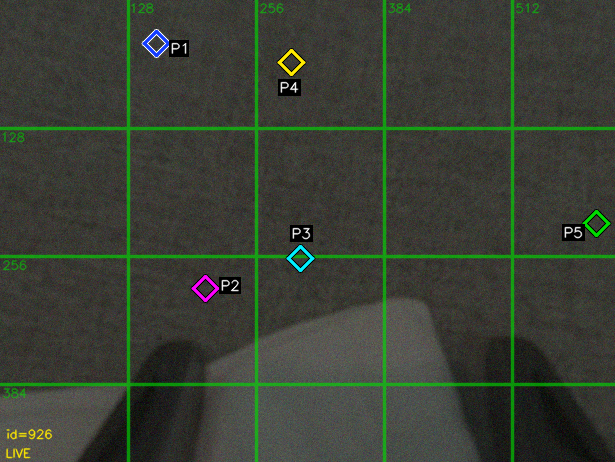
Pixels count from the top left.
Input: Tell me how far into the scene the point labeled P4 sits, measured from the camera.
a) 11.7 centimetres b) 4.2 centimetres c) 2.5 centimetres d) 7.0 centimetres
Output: a
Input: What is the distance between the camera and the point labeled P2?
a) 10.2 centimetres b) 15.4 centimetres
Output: a
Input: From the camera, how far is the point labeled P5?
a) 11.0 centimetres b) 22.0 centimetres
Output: a
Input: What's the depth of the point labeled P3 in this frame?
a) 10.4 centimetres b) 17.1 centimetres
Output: a
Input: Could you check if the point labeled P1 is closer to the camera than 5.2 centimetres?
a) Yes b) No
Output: b
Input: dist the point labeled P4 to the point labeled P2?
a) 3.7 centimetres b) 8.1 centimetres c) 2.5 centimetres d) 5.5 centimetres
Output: a
